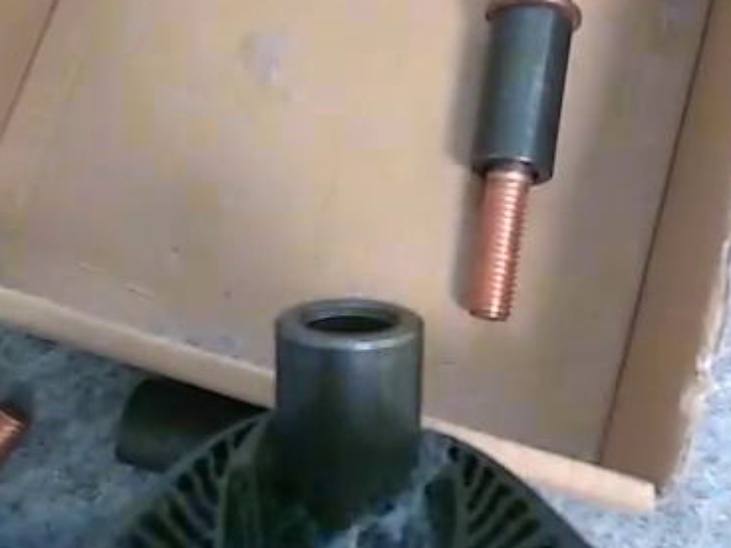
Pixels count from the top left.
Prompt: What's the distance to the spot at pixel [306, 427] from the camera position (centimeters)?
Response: ~11.0 centimeters

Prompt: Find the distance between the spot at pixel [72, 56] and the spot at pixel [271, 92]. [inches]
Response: ~1.9 inches

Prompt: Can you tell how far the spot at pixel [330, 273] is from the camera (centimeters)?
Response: ~19.8 centimeters

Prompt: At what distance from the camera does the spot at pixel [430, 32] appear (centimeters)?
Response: ~20.9 centimeters

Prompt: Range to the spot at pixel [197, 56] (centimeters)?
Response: ~21.2 centimeters

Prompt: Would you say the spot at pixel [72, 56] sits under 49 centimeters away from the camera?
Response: Yes

